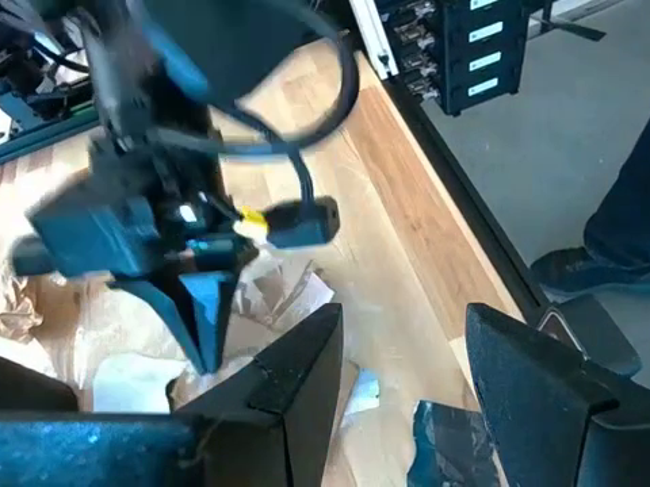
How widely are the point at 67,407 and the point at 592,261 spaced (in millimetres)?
1033

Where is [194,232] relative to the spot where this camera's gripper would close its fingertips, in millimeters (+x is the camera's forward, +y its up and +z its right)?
(123, 26, -86)

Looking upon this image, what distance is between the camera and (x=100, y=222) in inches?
7.27

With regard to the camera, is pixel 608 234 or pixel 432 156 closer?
pixel 432 156

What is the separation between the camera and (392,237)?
0.34 m

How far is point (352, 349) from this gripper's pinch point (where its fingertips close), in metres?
0.20

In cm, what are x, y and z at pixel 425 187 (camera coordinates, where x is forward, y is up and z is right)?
(36.0, 4.7, 8.5)

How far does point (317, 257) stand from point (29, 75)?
0.38m

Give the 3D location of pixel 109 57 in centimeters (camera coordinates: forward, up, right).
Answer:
(20.6, 8.4, -9.7)

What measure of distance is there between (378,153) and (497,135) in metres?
1.12

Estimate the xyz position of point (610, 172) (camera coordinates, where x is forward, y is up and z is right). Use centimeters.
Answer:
(118.7, 20.5, 81.9)

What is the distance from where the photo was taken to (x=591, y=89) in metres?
1.36

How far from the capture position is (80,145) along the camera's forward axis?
511mm

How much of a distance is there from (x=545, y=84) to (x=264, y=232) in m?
1.52

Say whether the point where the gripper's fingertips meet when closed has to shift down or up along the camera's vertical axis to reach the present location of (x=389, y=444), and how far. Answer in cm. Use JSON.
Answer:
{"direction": "down", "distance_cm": 10.4}

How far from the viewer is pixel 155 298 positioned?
0.817 ft

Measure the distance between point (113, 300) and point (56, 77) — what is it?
12.28 inches

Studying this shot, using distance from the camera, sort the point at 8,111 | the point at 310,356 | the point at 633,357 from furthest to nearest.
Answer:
the point at 8,111, the point at 633,357, the point at 310,356

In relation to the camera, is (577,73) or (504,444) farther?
(577,73)

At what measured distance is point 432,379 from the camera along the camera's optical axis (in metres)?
0.28

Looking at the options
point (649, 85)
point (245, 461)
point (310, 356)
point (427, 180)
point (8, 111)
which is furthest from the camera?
point (649, 85)

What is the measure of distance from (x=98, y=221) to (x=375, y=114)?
0.30 metres

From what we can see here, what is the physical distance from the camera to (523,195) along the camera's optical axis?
1218 mm

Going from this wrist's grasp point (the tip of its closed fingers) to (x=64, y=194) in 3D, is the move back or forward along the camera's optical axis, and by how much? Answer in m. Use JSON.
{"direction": "forward", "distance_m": 0.086}

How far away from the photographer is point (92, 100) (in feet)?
1.69

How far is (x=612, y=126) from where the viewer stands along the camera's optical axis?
1270 mm
